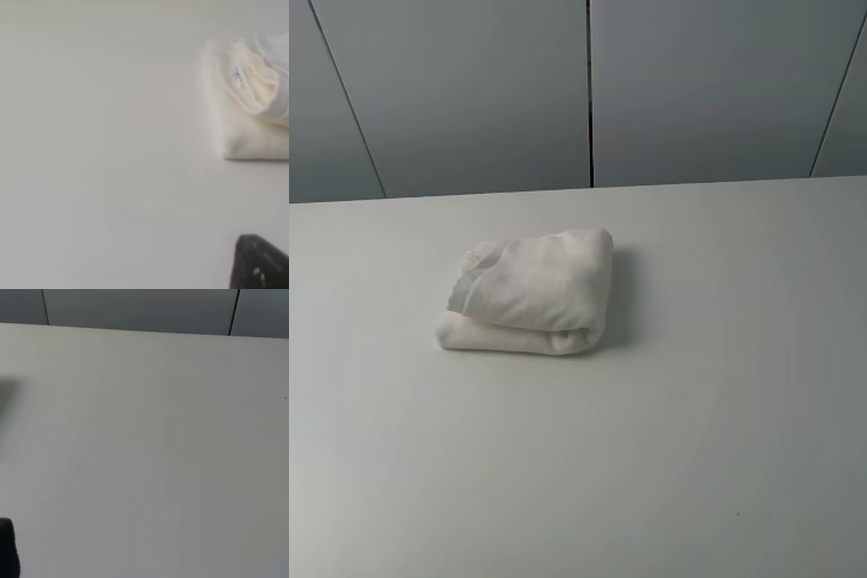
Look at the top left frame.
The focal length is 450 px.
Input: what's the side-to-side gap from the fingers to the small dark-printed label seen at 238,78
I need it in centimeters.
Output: Looks like 17.0 centimeters right.
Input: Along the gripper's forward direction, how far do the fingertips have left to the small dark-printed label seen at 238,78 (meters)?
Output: Looks like 0.382 meters.
